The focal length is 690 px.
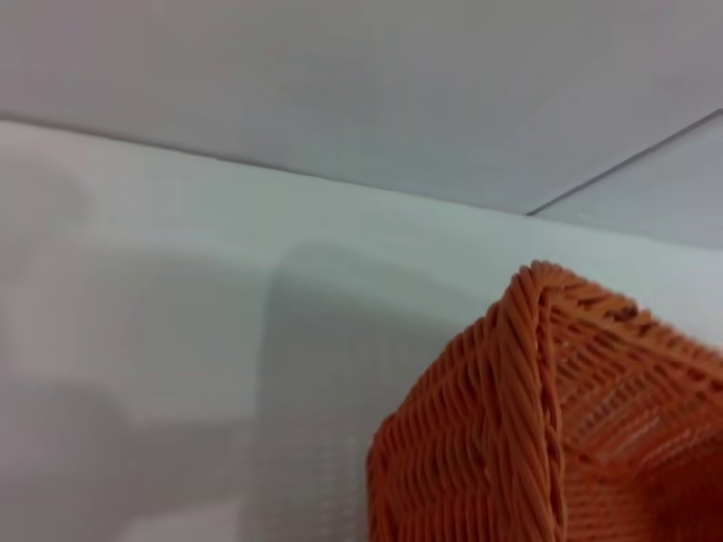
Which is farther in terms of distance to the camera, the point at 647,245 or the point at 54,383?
the point at 647,245

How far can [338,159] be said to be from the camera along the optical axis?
1.124 feet

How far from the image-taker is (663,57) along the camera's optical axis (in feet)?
0.96

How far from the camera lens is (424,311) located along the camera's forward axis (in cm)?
36.4

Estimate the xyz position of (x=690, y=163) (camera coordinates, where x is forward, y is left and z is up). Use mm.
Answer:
(393, -190, 63)

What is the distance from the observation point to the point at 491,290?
0.40m

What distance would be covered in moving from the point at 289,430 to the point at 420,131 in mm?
150

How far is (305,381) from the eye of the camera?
310 millimetres

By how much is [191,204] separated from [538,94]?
16.3 cm

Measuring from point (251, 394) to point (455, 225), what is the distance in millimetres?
168

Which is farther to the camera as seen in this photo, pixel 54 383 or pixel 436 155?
pixel 436 155

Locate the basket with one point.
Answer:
(531, 418)

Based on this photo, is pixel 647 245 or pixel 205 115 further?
pixel 647 245

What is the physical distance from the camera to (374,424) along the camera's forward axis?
0.32m

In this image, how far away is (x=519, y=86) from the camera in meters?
0.30

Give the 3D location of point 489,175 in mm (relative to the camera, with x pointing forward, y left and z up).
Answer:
(378, -74, 54)

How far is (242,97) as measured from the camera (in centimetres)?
28.5
